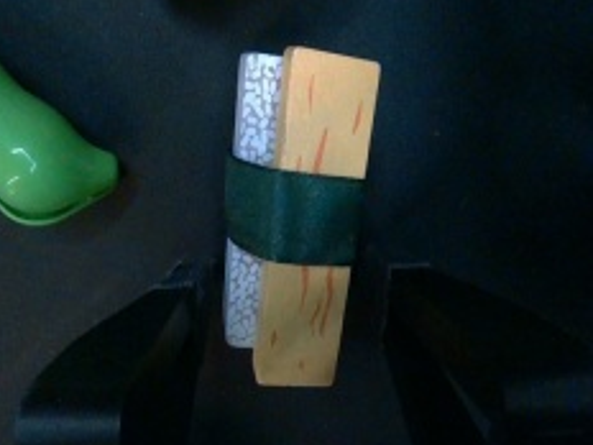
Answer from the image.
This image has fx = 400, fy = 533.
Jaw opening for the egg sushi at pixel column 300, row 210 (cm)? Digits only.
4.1
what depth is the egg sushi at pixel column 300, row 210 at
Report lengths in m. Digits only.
0.117
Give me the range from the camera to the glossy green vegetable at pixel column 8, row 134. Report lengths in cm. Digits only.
11.9
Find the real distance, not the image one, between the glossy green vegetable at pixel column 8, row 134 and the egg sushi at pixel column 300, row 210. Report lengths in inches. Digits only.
3.5
